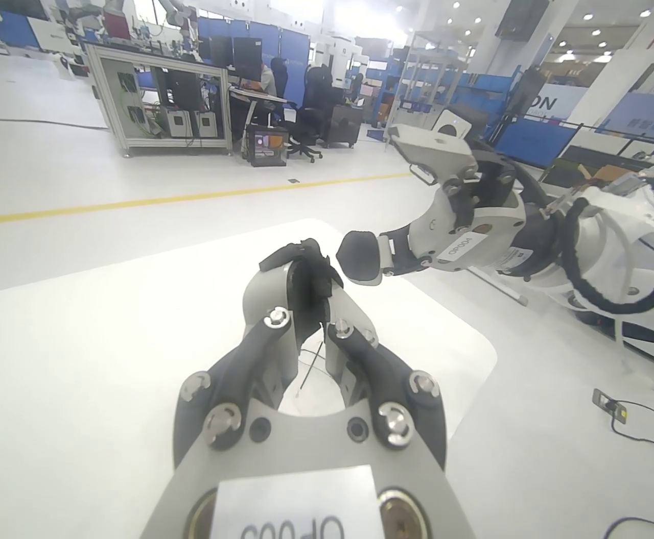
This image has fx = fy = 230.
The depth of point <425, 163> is thirteen centimetres.
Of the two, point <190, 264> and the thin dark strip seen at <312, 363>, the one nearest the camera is the thin dark strip seen at <312, 363>.
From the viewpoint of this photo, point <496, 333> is one hundred forty centimetres away.
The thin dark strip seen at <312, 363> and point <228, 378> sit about thirty-two centimetres from each other.
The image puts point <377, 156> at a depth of four hundred twenty centimetres.
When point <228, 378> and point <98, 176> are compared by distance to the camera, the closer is point <228, 378>.
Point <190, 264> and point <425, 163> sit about fifty centimetres from each other.
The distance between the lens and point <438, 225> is seventeen centimetres.
